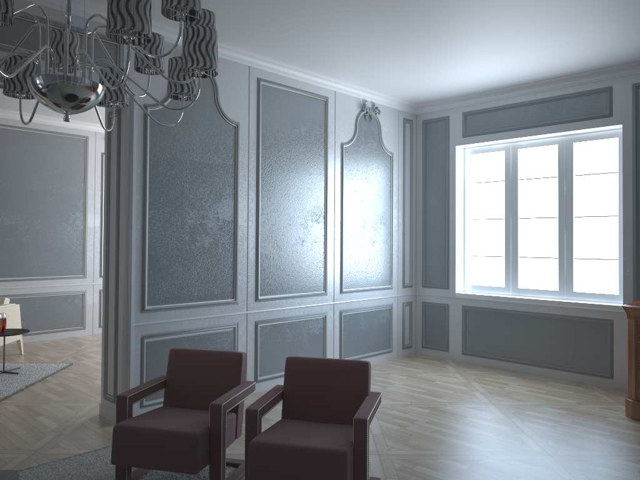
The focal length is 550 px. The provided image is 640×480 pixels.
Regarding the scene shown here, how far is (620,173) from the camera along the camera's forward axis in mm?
4874

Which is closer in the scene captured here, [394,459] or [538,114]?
[394,459]

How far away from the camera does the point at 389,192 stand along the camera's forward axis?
583 cm

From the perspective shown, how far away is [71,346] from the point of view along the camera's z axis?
642 centimetres

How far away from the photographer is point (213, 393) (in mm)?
3008

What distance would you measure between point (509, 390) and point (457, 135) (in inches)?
104

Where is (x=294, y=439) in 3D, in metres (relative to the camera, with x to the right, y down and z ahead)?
(-0.11, 0.93, 2.46)

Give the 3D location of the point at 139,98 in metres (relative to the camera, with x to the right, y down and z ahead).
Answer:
(-1.25, -0.91, 3.81)

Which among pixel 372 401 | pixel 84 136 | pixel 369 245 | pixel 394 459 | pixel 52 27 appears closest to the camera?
pixel 372 401

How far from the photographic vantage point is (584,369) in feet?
16.1

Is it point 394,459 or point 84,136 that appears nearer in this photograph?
point 394,459

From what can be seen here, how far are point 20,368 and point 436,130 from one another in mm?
4808

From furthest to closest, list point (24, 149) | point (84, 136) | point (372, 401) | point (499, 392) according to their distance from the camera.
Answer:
point (84, 136), point (24, 149), point (499, 392), point (372, 401)

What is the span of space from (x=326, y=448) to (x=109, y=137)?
2676 millimetres

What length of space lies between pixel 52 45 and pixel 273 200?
2.64m

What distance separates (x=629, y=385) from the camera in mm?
3958

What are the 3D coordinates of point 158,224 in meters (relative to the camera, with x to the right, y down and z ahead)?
(-1.14, -0.04, 3.91)

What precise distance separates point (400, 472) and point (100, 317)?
17.9ft

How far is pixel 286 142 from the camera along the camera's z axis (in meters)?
4.79

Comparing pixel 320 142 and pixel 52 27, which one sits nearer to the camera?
pixel 52 27

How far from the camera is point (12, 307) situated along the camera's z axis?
19.1 feet

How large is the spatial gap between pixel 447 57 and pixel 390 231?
197cm

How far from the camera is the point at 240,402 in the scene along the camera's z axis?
2839 mm
